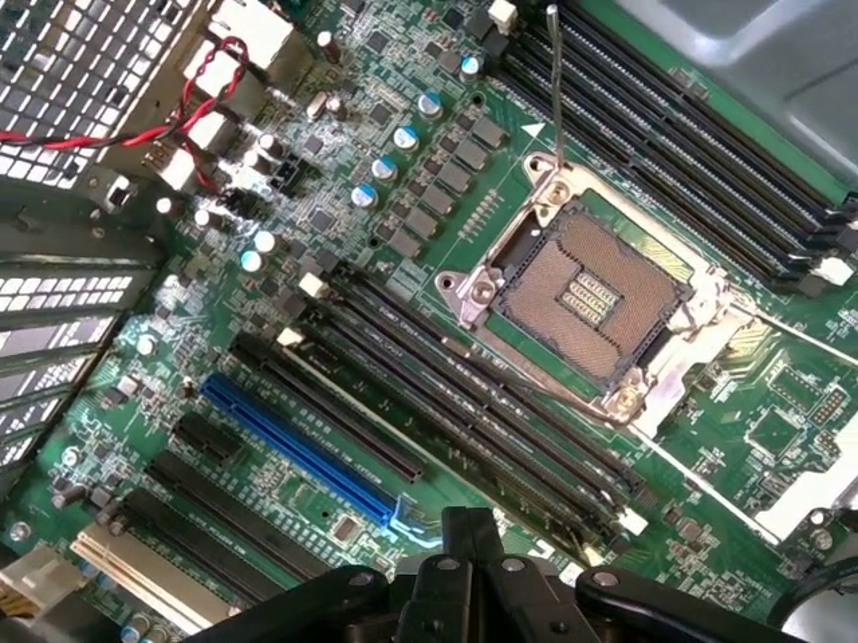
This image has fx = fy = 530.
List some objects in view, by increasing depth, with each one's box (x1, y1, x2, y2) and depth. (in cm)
black memory slot: [560, 3, 830, 221]; 19.3 cm
black memory slot: [497, 58, 799, 289]; 19.6 cm
black expansion slot: [496, 8, 858, 296]; 19.7 cm
black memory slot: [516, 29, 819, 265]; 19.9 cm
black memory slot: [231, 332, 424, 484]; 20.3 cm
blue PCIe slot: [201, 372, 397, 528]; 20.5 cm
metal CPU socket: [495, 201, 686, 391]; 20.5 cm
black memory slot: [336, 296, 623, 505]; 20.6 cm
green computer motherboard: [3, 0, 858, 620]; 20.6 cm
black expansion slot: [172, 411, 243, 465]; 20.7 cm
black memory slot: [304, 309, 611, 532]; 20.8 cm
black memory slot: [146, 451, 330, 581]; 20.9 cm
white PCI slot: [71, 524, 229, 635]; 21.0 cm
black memory slot: [121, 489, 286, 604]; 21.1 cm
black expansion slot: [306, 327, 617, 543]; 21.3 cm

